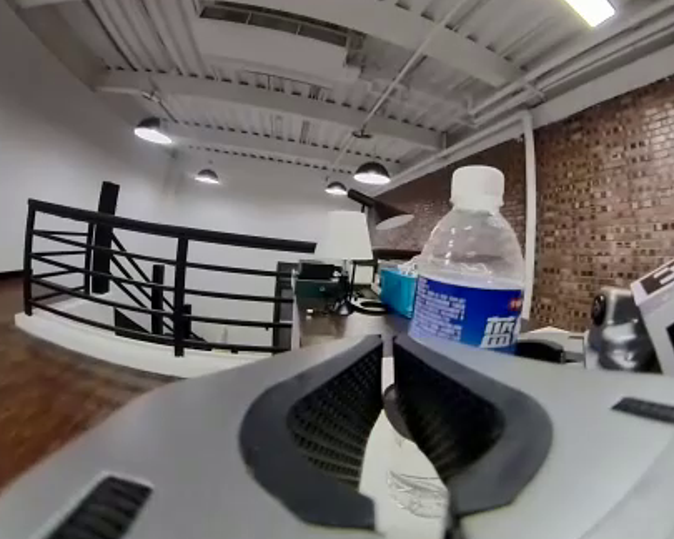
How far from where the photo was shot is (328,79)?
2.060 metres

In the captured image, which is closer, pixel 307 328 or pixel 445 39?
pixel 307 328

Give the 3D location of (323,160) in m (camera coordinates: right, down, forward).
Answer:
(-0.297, -2.096, 4.552)

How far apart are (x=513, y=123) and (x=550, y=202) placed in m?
1.024

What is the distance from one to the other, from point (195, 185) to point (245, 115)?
187.1 cm

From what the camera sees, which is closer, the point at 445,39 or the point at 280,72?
the point at 445,39

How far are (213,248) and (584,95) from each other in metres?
5.973

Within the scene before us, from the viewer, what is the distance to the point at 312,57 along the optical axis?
66.84 inches

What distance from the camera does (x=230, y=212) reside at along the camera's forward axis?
4.783 meters

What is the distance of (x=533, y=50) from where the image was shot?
1.249 meters

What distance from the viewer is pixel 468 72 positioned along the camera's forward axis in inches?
61.95

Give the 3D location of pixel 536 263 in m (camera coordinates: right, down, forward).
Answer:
(1.836, 0.028, 1.918)

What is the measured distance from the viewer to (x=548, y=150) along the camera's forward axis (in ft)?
5.535

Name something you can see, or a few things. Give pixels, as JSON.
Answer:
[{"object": "bottle", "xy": [470, 275]}]

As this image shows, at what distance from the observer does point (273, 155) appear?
4592mm

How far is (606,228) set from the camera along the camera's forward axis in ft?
4.156

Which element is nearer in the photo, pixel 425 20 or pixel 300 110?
pixel 425 20

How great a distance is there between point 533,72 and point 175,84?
401.9cm
